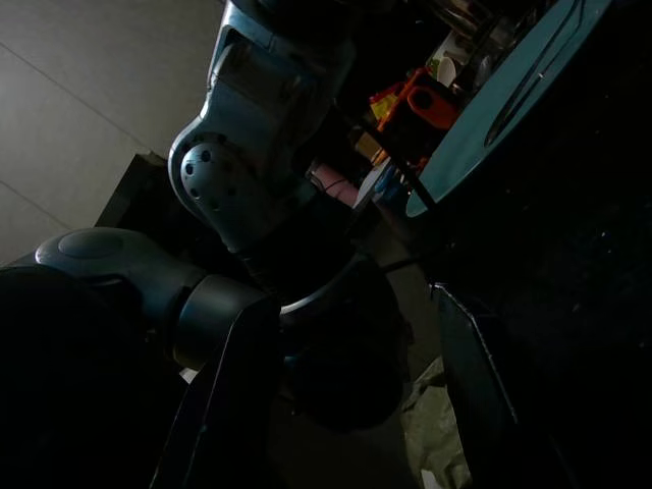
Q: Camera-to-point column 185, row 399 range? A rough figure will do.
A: around 71mm
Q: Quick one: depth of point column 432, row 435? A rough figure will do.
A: around 894mm
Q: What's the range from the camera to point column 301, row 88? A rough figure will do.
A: around 208mm
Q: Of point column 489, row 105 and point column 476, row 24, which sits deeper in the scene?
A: point column 476, row 24
